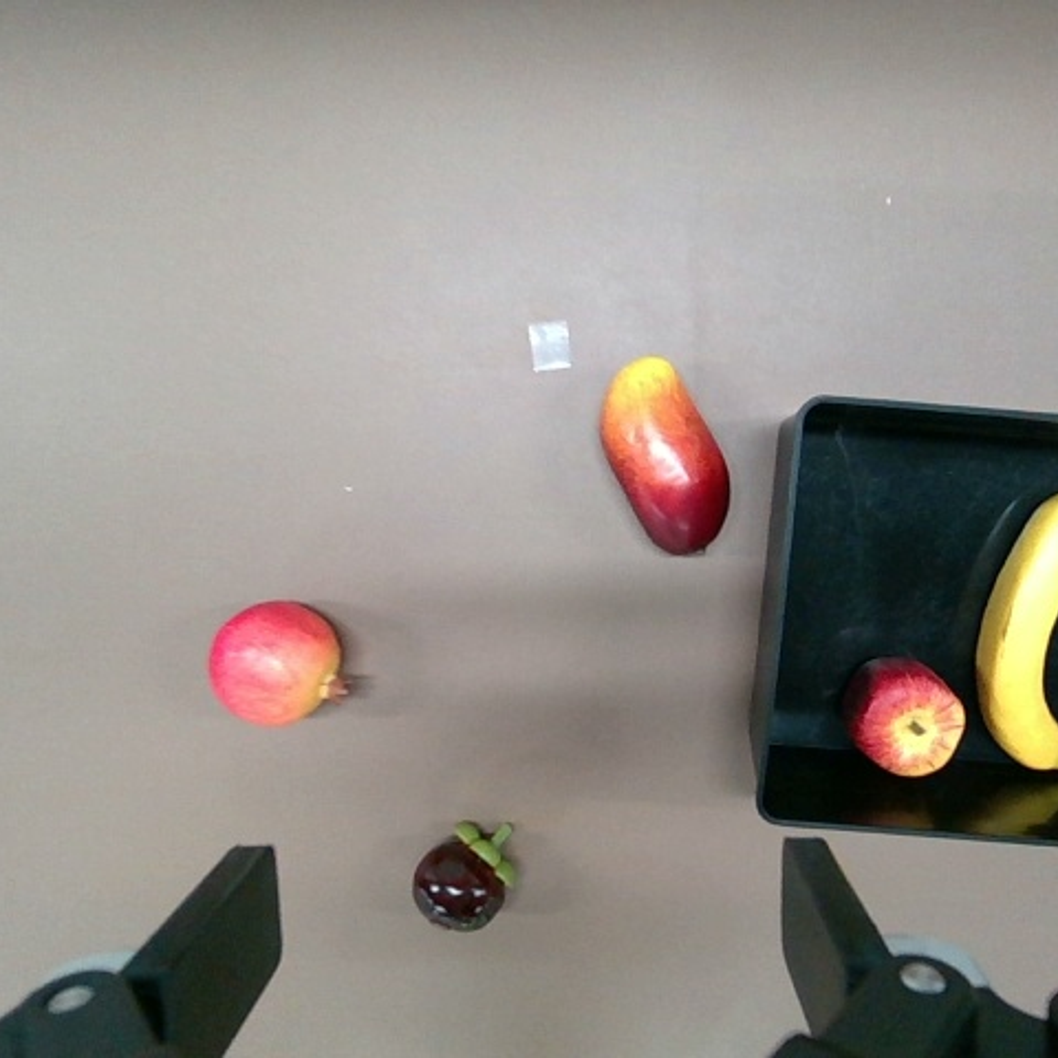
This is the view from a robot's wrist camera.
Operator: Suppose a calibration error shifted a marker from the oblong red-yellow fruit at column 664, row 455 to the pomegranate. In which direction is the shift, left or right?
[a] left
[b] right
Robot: [a] left
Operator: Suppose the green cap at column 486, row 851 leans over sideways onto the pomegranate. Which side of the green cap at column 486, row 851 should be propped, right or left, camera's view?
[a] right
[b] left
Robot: [b] left
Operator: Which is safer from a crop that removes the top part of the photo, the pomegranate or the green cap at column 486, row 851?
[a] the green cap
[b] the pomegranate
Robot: [a] the green cap
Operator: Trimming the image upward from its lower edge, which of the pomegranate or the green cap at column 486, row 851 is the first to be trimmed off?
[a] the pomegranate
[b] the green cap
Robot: [b] the green cap
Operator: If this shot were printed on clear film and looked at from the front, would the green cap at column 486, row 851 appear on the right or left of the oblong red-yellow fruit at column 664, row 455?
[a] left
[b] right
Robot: [a] left
